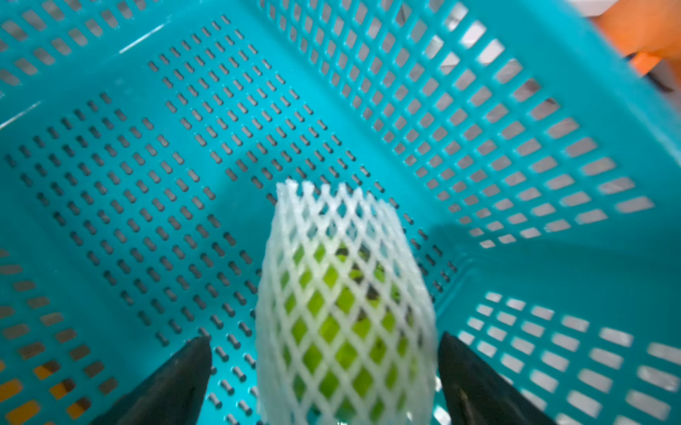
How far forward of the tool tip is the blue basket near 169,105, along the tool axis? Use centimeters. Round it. Around 12 cm to go.
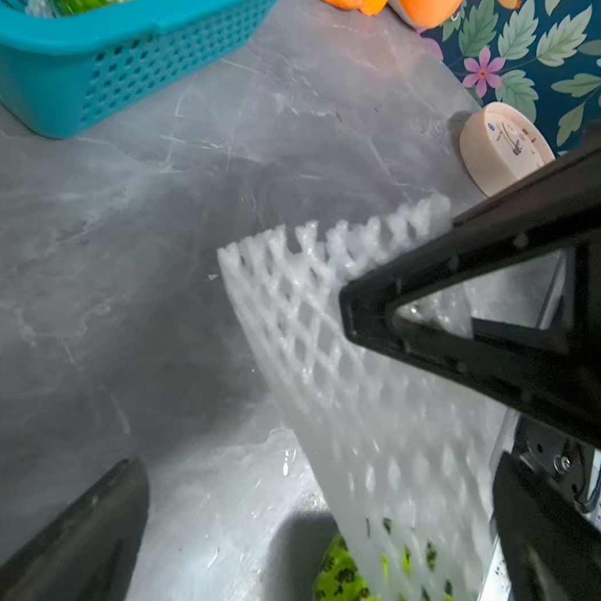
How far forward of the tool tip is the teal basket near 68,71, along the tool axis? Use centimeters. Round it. Around 13 cm to go.
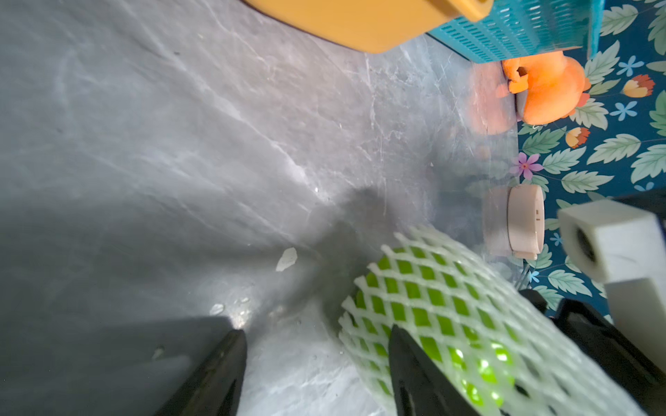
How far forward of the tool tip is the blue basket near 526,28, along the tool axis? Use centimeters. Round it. Around 19 cm to go.
